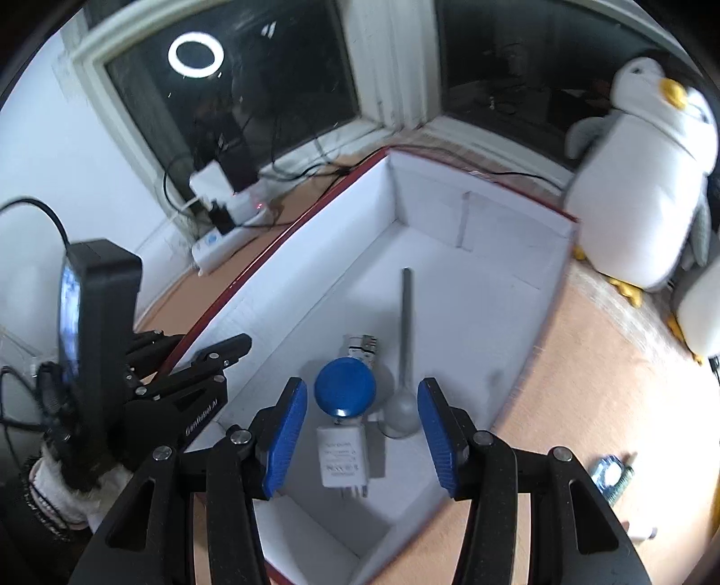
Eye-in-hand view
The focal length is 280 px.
Find the depth of pixel (137, 268). Report lengths in millimetres. No need to be exact. Tell me briefly. Looks like 82 mm.
Find out if pixel (245, 115) is farther than 700 mm from the camera
Reply YES or NO. NO.
Depth check: which is nearer the camera, pixel (332, 290) or pixel (203, 415)? Answer in a sentence. Pixel (203, 415) is closer.
Please tell me whether pixel (221, 192) or pixel (479, 366) is farther from the camera. Tell me briefly. Looks like pixel (221, 192).
I'd like the distance from the camera to pixel (172, 145). Report lengths in millimetres. No need to be exact. Tell me briefly. Roughly 257 mm.
What distance separates pixel (203, 415) from pixel (137, 268) in millimetres? No need to be exact. Tell me briefly. Close to 88 mm.
